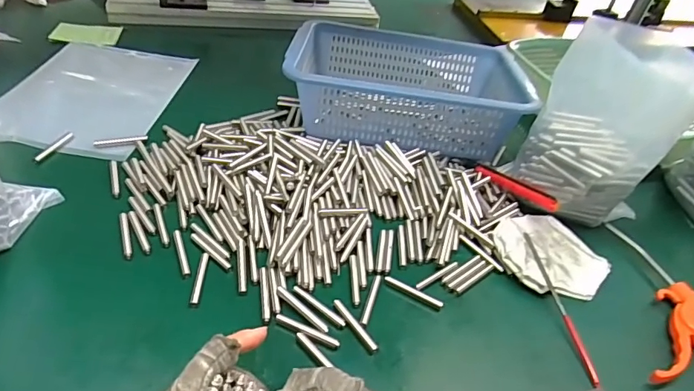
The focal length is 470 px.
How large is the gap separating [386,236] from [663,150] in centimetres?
29.8

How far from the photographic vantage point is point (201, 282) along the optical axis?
1.401ft

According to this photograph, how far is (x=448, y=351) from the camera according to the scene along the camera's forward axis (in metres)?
0.41

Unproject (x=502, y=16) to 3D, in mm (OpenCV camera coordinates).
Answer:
(353, -405, 1076)

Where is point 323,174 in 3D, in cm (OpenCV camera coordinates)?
(-2.7, -2.4, 54.2)

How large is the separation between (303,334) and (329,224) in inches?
5.20

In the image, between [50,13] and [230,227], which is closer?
[230,227]

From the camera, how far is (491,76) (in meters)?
0.72

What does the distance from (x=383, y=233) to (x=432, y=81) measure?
354 mm

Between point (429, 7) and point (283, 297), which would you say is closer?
point (283, 297)

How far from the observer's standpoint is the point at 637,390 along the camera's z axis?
413mm

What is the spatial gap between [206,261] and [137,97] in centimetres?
33.4

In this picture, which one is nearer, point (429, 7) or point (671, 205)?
point (671, 205)

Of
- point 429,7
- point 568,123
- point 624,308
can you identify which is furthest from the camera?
point 429,7

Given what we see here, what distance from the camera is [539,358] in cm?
42.2

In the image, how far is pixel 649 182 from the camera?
0.69 meters

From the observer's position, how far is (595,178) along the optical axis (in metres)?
0.50

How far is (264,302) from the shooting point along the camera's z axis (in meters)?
0.42

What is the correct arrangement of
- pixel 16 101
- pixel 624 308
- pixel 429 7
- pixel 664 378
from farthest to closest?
pixel 429 7, pixel 16 101, pixel 624 308, pixel 664 378

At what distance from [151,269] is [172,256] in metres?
0.02

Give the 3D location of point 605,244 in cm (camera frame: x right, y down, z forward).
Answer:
(30.3, 5.8, 55.5)

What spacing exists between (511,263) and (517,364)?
103mm

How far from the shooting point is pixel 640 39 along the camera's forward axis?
1.03 metres
